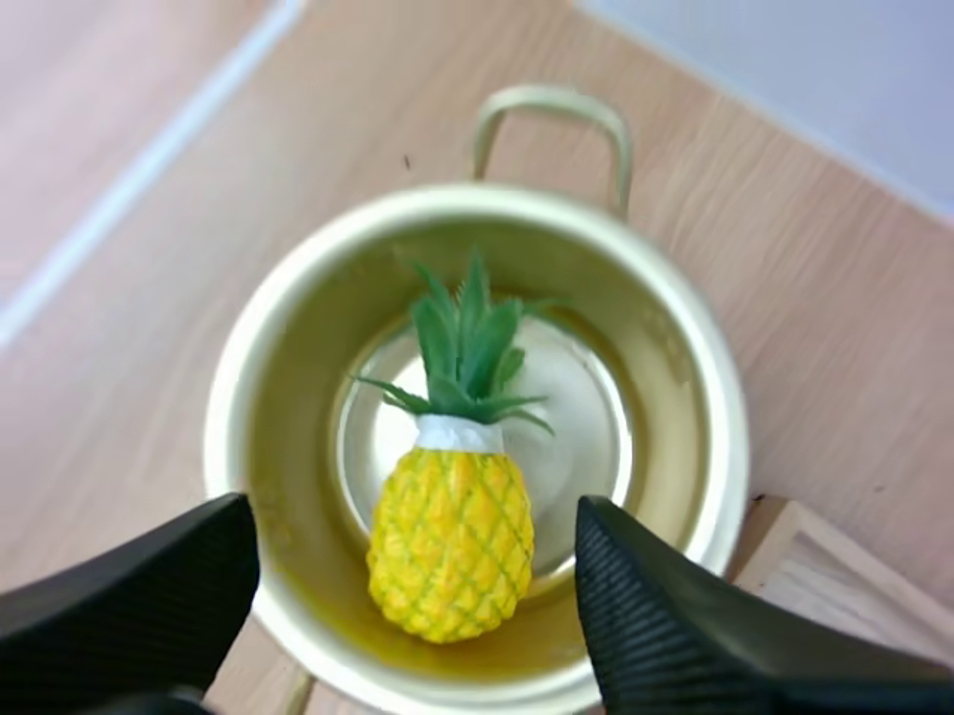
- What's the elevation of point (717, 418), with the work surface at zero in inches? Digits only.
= 3
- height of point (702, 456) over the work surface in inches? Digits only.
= 3
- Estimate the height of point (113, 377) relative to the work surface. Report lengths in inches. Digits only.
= 0
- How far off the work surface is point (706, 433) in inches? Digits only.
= 3
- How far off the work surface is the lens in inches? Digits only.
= 10
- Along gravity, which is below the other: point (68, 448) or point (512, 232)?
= point (68, 448)
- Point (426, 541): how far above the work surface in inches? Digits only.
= 2
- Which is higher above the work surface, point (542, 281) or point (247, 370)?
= point (247, 370)
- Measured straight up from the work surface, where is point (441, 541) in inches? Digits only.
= 2
